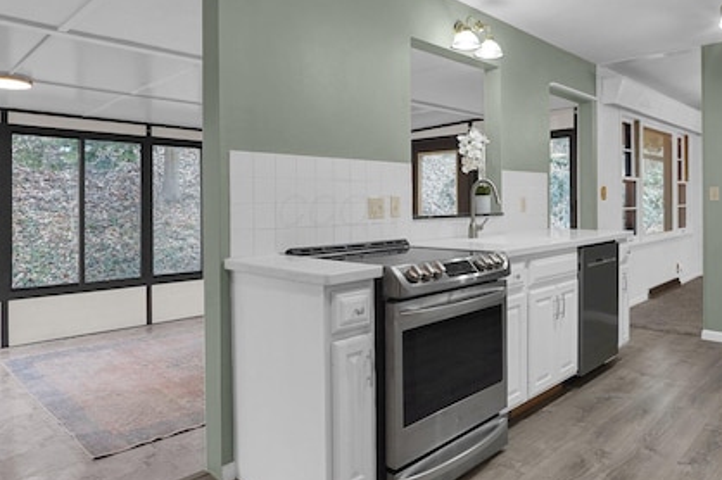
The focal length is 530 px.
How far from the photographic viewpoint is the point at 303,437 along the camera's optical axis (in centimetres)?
199

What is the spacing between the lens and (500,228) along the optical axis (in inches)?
155

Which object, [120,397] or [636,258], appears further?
[636,258]

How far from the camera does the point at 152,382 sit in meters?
3.96

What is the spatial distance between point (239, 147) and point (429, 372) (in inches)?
50.2

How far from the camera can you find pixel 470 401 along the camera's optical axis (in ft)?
7.80

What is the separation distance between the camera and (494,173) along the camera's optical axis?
12.9 ft

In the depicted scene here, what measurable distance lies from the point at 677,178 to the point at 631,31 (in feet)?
13.4

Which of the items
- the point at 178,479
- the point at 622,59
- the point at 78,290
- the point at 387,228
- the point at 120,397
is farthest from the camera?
the point at 78,290

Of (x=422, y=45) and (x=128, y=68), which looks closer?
(x=422, y=45)

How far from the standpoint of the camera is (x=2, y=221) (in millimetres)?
5235

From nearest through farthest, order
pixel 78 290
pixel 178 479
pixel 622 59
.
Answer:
pixel 178 479 → pixel 622 59 → pixel 78 290

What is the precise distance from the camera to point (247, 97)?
7.80 ft

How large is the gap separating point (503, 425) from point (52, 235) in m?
4.98

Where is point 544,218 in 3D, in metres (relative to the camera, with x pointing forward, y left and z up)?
(4.39, -1.57, 0.19)

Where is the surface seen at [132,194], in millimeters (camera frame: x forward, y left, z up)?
(6036, 2563, 531)

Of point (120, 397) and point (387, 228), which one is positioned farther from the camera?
point (120, 397)

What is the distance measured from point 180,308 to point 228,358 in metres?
4.33

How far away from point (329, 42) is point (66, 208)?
13.8 feet

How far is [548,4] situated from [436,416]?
2.82 meters

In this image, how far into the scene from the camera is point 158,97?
481 centimetres

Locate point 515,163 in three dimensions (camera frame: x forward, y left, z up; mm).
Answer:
(4015, -1212, 606)

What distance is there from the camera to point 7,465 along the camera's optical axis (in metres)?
2.70
